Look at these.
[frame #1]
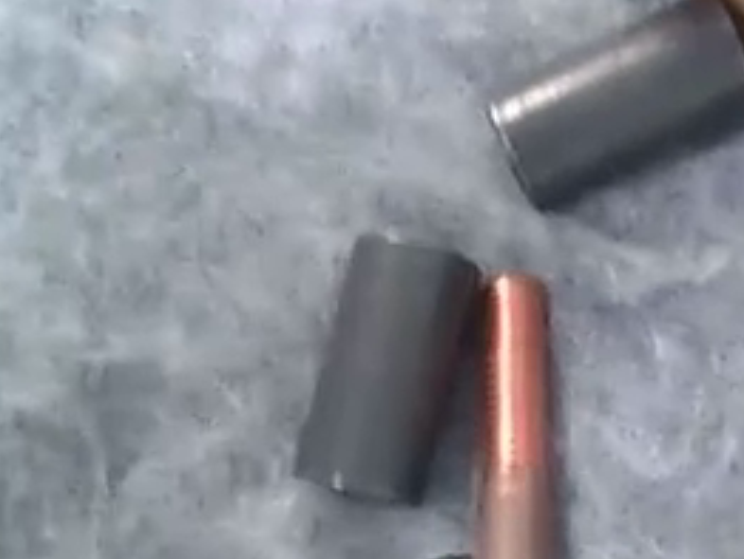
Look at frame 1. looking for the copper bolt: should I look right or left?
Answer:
Right
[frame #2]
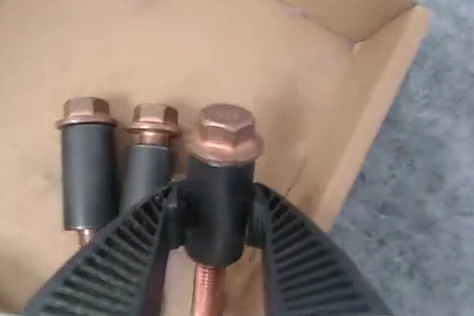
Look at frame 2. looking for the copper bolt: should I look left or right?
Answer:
Left
